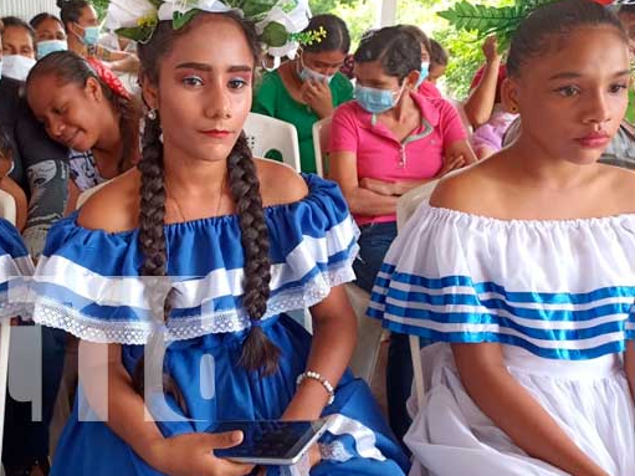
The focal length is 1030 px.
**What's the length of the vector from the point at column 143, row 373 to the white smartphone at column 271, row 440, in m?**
0.27 m

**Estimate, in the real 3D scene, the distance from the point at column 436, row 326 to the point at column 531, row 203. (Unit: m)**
0.26 m

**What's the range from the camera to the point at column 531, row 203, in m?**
1.68 m

